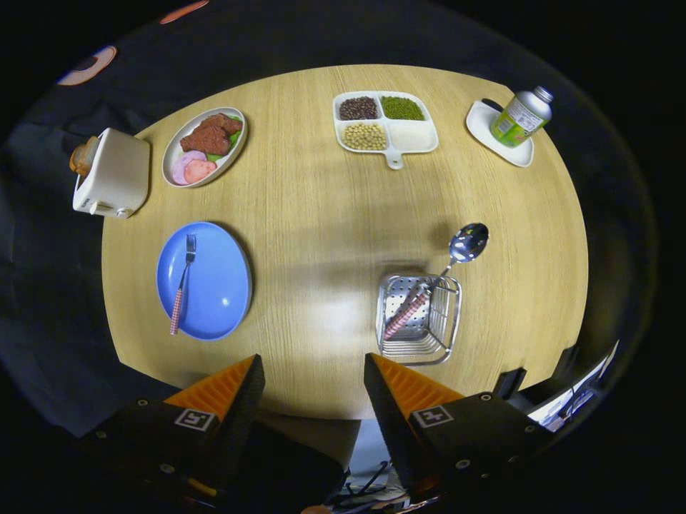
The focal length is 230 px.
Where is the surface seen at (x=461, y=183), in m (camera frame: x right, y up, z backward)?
(0.176, 0.122, -0.295)

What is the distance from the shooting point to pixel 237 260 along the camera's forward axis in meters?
0.319

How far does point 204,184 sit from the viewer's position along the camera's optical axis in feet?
1.143

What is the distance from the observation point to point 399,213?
304 mm

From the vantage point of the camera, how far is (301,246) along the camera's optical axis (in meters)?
0.318

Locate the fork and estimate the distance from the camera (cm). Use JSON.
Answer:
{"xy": [179, 293], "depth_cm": 31.0}

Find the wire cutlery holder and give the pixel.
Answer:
(418, 318)

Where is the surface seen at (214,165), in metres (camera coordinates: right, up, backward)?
(-0.220, 0.190, -0.338)

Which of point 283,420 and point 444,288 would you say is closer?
point 444,288

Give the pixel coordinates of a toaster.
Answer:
(113, 175)

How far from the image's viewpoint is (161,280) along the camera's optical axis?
323 mm

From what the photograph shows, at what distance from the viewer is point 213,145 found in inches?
12.77

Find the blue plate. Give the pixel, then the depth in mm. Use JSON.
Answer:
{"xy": [214, 282], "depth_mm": 327}

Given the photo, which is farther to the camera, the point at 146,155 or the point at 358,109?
the point at 146,155

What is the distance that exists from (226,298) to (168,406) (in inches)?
11.38

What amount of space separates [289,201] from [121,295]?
502mm

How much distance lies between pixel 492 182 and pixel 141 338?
2.556 ft

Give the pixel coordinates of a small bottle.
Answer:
(522,116)

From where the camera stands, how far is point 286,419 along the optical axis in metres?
0.302

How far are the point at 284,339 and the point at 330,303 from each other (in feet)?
0.313

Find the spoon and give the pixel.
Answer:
(446,271)

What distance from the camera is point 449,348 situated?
20.7cm
